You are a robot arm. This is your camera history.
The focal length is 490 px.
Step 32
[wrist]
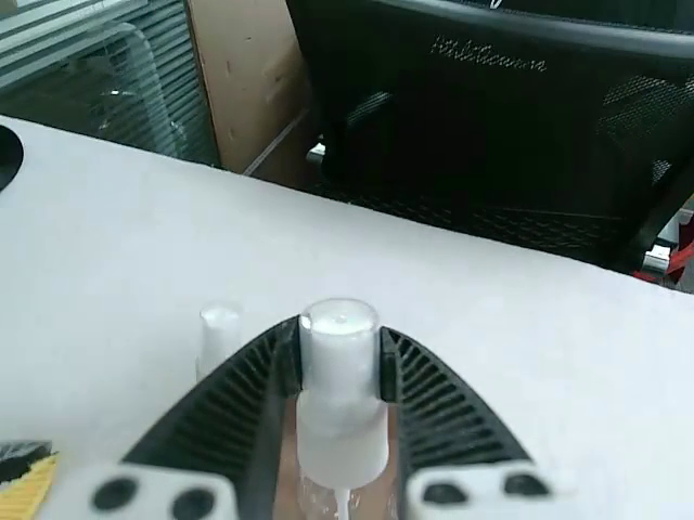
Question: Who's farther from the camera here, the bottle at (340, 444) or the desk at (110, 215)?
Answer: The desk

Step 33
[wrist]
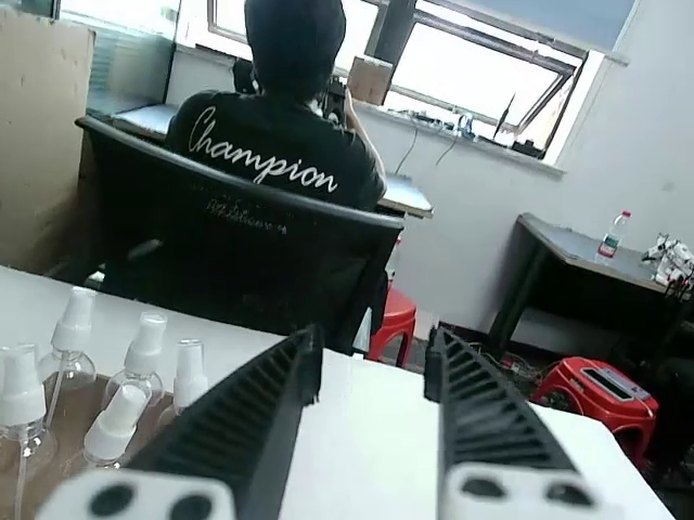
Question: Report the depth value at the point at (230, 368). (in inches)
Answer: 21.6 in

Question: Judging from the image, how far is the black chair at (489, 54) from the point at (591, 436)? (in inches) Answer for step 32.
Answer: 11.9 in

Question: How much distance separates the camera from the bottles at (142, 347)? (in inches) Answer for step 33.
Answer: 13.1 in

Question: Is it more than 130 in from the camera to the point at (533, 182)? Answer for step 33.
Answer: Nope

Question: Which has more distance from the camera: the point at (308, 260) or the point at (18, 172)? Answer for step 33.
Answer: The point at (18, 172)

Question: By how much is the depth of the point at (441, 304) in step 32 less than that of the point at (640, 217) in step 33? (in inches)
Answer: 72.1 in

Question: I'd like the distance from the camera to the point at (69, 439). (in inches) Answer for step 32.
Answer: 12.2 in

